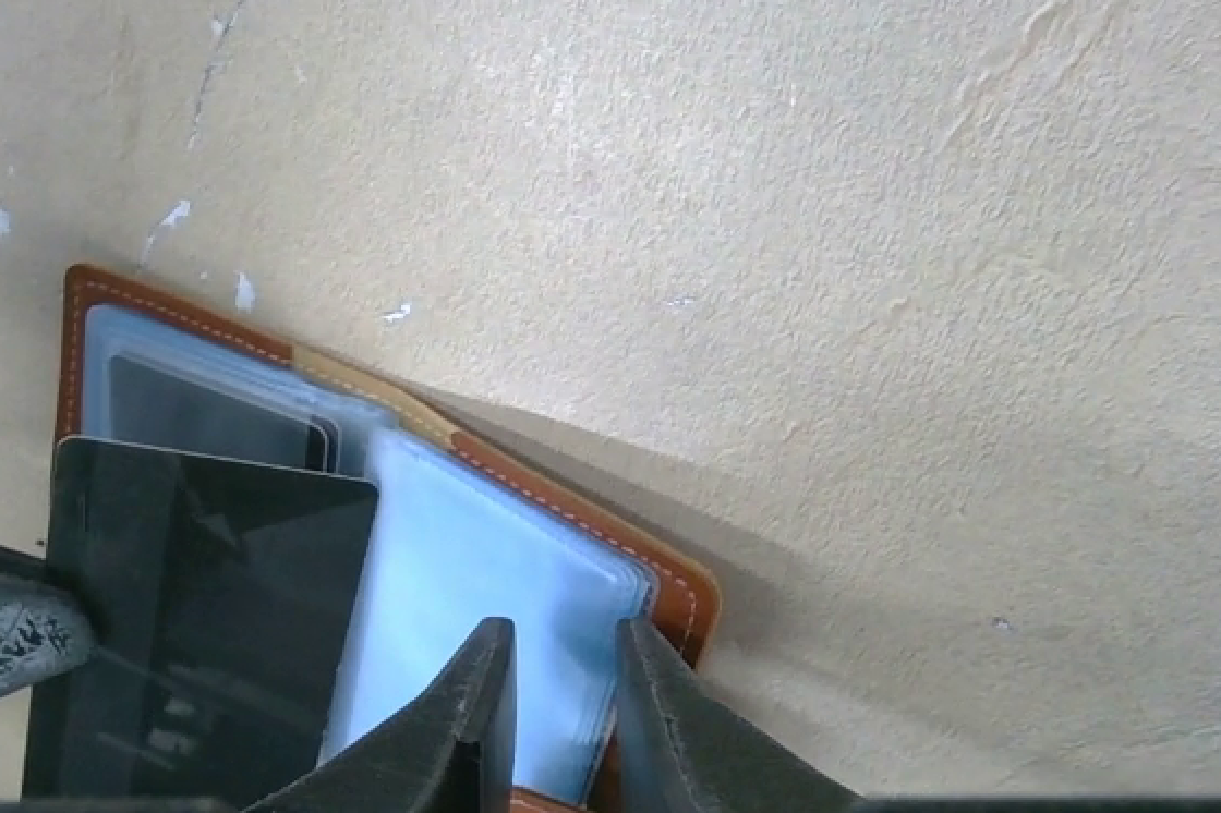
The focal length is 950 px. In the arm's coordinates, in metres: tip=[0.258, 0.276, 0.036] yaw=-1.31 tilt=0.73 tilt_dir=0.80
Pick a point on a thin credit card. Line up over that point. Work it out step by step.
Thin credit card: pixel (206, 545)
Going straight down, the gripper lands at: (600, 606)
Error right in the picture ~ -0.070 m
Error up in the picture ~ 0.007 m
Picture right, in the arm's axes = (cos(yaw), sin(yaw)) = (cos(-1.31), sin(-1.31)) = (0.258, -0.966)
Picture up, in the arm's axes = (-sin(yaw), cos(yaw)) = (0.966, 0.258)
Move = error right * picture right + error up * picture up = -0.070 * (0.258, -0.966) + 0.007 * (0.966, 0.258) = (-0.011, 0.069) m
Target = tip + move = (0.258, 0.276) + (-0.011, 0.069) = (0.247, 0.345) m
Length of the move = sqrt((-0.011)**2 + 0.069**2) = 0.070 m
Already lined up (within 0.02 m)? 0.070 >= 0.02, so no
